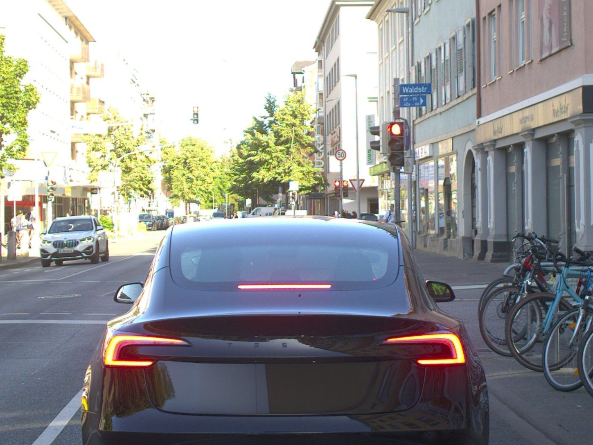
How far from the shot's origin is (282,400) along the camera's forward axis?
5761 mm

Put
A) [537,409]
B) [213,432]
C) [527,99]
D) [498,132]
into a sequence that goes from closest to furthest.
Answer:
[213,432], [537,409], [527,99], [498,132]

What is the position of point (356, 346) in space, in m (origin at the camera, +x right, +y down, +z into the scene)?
(0.25, 0.50, 5.73)

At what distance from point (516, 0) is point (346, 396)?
31.1 m

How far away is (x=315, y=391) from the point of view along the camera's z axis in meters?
5.76

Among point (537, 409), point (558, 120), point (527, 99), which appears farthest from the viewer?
point (527, 99)

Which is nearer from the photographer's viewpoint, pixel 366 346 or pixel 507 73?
pixel 366 346

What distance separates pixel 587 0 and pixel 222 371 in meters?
23.7

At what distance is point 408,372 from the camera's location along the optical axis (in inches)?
226

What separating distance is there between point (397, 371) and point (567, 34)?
25.1m

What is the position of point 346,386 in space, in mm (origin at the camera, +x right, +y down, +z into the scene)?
(205, 668, 5745)

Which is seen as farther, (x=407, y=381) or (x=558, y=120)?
(x=558, y=120)

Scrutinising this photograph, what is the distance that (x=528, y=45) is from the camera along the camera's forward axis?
113 feet

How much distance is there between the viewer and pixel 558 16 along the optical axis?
30669 millimetres

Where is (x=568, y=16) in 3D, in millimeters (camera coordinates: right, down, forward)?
(5753, -4338, 29760)

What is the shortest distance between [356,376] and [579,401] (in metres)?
5.48

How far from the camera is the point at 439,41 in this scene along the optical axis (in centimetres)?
5084

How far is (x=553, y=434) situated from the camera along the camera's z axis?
9485 mm

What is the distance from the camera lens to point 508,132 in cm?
3681

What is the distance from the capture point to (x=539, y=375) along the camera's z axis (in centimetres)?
1244

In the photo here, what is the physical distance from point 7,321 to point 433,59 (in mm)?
35681

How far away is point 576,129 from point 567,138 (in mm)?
805

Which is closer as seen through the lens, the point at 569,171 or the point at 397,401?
the point at 397,401
